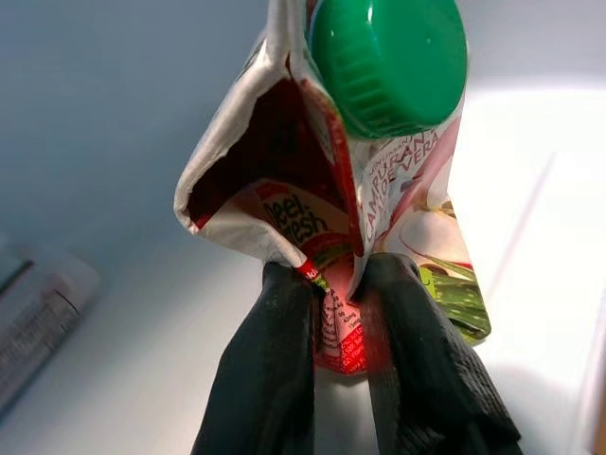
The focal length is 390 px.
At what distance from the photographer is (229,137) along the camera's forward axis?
6.3cm

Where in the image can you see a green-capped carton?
(379, 142)

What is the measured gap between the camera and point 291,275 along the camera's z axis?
0.279ft

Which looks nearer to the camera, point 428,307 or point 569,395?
point 428,307

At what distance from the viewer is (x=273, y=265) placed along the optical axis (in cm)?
9.0

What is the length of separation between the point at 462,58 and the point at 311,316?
0.056 m

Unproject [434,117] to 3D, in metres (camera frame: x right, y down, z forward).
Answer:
(0.022, -0.019, 0.066)

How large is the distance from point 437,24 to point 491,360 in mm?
90

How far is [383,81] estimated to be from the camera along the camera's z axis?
2.39 inches

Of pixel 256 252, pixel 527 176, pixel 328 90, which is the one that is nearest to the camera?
pixel 328 90

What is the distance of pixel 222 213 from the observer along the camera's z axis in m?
0.079

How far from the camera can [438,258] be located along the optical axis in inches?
5.19

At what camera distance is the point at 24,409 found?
139 millimetres

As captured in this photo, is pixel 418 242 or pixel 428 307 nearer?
pixel 428 307

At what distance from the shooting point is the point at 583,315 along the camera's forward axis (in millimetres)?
116

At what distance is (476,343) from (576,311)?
1.33 inches

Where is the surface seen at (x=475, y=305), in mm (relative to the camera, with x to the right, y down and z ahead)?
(54, 25, 121)

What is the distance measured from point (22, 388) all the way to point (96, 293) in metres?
0.041
